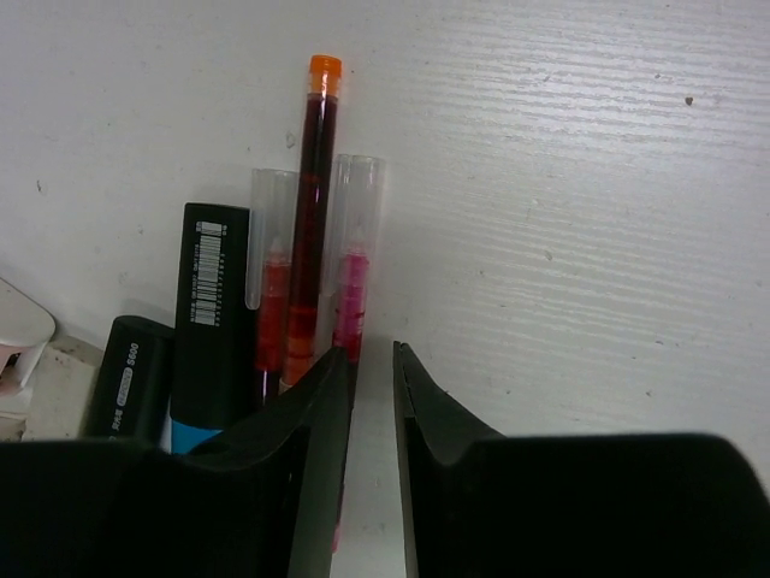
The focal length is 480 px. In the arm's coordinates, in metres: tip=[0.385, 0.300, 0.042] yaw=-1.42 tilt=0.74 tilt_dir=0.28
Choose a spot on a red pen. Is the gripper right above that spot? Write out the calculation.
Red pen: pixel (325, 66)
Where the gripper would land: (375, 345)
Error right in the image ≈ -0.011 m
Error up in the image ≈ 0.087 m
Image right, in the arm's axes = (cos(yaw), sin(yaw)) = (cos(-1.42), sin(-1.42)) = (0.150, -0.989)
Image up, in the arm's axes = (-sin(yaw), cos(yaw)) = (0.989, 0.150)
Move = error right × image right + error up × image up = -0.011 × (0.150, -0.989) + 0.087 × (0.989, 0.150) = (0.084, 0.024) m
Target = tip + move = (0.385, 0.300) + (0.084, 0.024) = (0.469, 0.324) m
Length of the move = √(0.084² + 0.024²) = 0.087 m
Lined up (within 0.02 m)? 0.087 ≥ 0.02, so no
